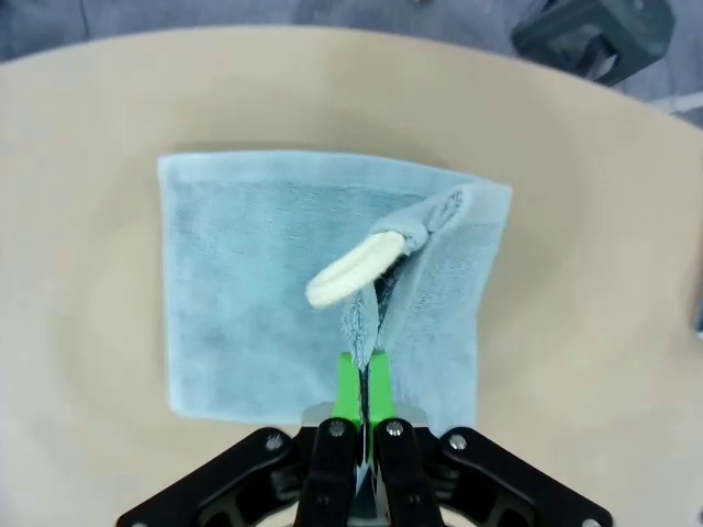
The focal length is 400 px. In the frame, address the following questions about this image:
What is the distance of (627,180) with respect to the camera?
0.257 metres

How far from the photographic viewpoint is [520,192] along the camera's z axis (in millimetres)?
251

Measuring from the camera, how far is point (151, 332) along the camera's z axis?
247mm

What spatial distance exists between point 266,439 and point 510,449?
0.865 feet

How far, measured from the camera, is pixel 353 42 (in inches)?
8.90

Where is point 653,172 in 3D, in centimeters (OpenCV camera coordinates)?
(24.9, -8.2, 25.8)

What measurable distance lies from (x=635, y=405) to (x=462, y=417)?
19.5 centimetres

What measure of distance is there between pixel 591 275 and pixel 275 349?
236 millimetres

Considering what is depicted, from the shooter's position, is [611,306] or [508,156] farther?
[611,306]

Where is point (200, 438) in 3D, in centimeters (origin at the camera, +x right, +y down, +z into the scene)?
(-11.4, 12.5, 26.4)

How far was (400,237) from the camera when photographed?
139mm

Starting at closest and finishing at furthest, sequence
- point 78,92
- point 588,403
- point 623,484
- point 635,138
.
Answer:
point 78,92 → point 635,138 → point 588,403 → point 623,484

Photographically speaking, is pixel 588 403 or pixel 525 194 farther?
pixel 588 403

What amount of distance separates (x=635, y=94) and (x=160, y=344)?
5.347 ft

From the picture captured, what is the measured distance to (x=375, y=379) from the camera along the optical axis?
0.416 feet

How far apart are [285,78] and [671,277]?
35.4 cm

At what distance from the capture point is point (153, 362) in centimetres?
25.1

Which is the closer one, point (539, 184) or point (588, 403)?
point (539, 184)

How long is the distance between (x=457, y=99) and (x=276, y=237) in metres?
0.146

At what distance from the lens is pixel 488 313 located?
264 millimetres

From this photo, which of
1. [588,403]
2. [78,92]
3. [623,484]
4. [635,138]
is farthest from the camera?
[623,484]

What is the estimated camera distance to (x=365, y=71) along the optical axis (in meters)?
0.230

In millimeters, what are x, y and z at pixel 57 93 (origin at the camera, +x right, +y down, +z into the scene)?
(-215, -129, 211)
